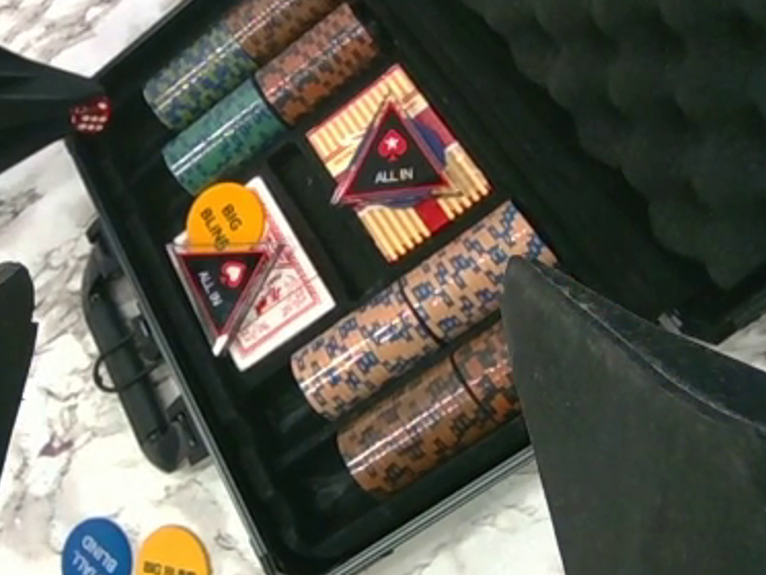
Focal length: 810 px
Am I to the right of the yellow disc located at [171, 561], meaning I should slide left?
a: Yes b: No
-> a
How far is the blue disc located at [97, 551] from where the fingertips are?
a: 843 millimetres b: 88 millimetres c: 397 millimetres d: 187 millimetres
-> c
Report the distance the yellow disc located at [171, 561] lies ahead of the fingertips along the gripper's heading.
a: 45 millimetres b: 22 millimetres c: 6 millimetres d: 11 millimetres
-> a
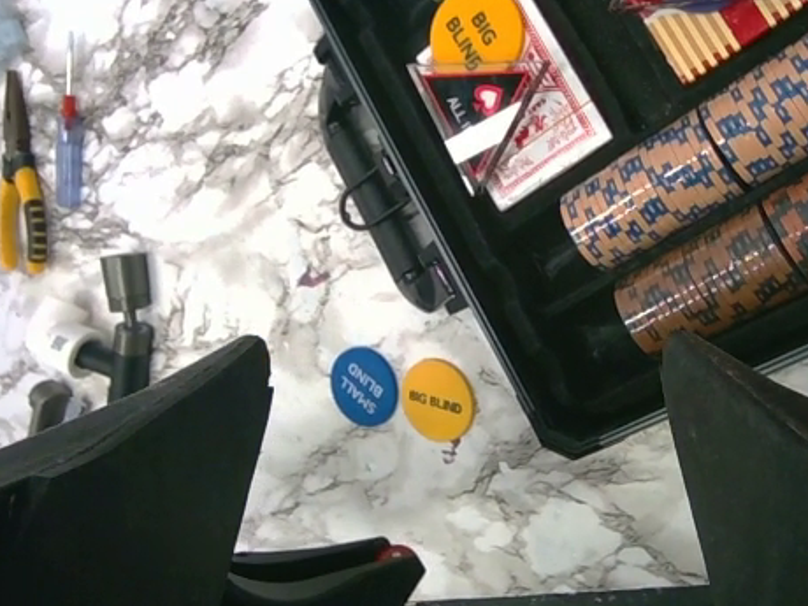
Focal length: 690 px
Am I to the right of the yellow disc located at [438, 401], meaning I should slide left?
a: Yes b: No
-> a
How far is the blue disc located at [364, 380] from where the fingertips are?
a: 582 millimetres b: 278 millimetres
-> b
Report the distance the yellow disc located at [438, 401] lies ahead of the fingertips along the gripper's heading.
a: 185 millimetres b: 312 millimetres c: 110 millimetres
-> c
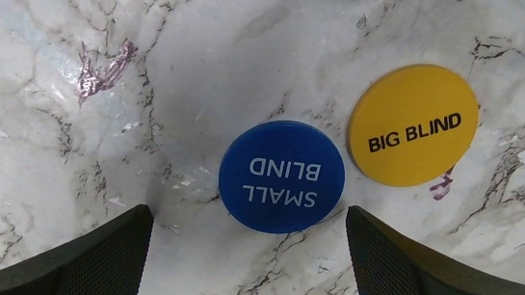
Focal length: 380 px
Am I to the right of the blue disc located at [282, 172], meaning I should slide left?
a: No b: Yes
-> a
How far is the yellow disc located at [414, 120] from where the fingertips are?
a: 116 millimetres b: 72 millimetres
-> b
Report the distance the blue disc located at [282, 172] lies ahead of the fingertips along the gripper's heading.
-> 9 millimetres.
